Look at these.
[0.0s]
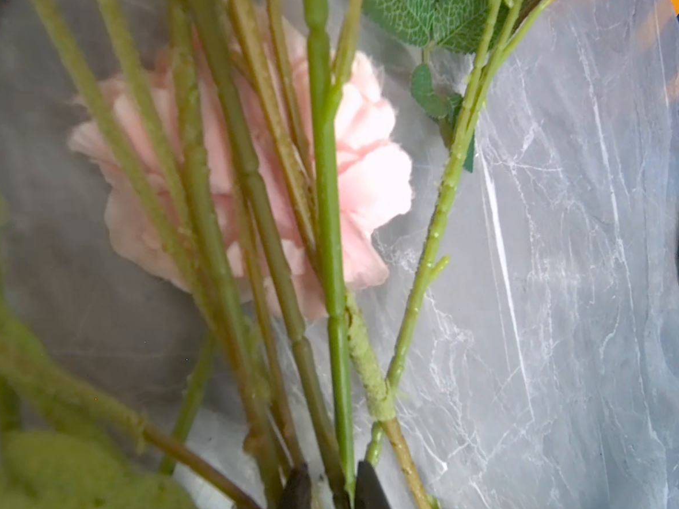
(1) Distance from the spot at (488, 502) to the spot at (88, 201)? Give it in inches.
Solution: 8 inches
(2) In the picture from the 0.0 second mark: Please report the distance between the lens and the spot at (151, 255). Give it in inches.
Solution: 4 inches
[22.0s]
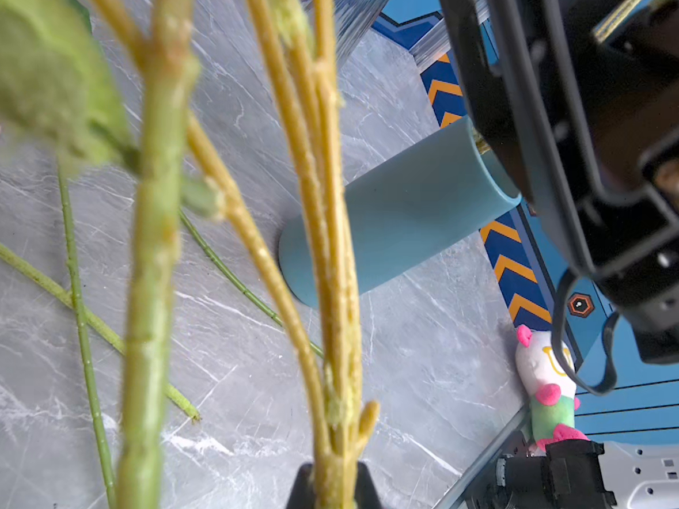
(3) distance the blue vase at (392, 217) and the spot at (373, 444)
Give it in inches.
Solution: 9 inches
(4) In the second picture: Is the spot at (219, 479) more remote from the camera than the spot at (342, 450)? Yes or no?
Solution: yes
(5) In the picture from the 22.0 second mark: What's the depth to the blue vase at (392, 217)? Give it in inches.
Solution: 12 inches
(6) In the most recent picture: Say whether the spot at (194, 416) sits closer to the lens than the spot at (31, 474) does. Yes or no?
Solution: no
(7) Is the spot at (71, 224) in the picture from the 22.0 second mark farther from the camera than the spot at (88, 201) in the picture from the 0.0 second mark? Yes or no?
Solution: yes
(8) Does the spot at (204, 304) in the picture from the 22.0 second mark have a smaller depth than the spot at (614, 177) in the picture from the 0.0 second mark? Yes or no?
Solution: no
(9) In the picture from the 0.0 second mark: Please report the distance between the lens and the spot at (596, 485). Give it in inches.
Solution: 10 inches
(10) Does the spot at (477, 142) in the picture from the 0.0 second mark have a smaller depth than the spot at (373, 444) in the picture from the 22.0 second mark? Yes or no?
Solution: yes
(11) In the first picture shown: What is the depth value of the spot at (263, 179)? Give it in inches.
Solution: 3 inches
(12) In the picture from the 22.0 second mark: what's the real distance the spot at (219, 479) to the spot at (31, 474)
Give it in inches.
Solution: 5 inches
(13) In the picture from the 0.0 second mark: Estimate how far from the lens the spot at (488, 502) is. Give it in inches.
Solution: 7 inches
